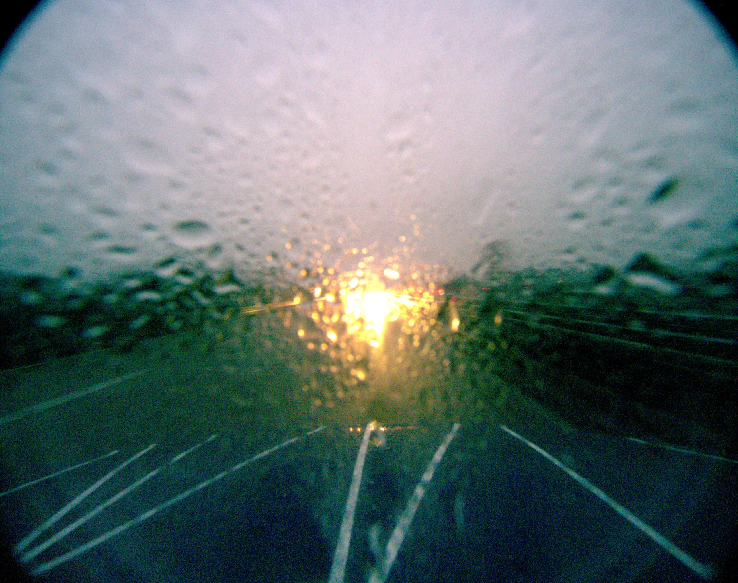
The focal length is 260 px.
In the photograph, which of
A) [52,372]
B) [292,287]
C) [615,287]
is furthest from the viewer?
[292,287]

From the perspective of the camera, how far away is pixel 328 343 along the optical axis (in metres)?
7.75

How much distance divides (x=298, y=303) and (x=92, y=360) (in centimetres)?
2307

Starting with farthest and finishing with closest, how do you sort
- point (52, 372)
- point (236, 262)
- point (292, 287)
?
point (292, 287)
point (236, 262)
point (52, 372)

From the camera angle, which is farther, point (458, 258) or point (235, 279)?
point (235, 279)

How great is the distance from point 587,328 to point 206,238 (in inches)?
1078

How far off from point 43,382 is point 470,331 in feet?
34.4

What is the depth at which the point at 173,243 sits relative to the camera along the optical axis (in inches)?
948

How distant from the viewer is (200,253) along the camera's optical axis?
24.5 metres

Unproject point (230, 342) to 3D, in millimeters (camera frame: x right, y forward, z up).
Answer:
(-4910, 9108, -1671)

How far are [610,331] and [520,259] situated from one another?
10.3 feet

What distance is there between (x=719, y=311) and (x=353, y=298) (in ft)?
128

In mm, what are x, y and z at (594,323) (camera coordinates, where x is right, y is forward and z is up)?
(4391, 5074, -562)

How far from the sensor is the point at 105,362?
685 centimetres

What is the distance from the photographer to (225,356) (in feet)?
23.3

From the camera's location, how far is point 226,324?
1476 centimetres

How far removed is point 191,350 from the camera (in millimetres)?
8069

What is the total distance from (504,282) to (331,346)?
18.2 feet

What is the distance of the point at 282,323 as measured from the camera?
14299mm

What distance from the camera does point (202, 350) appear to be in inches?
312

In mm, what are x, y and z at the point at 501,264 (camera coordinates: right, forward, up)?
(3970, 7852, 896)

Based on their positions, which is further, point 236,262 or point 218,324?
point 236,262

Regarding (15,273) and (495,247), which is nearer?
(495,247)
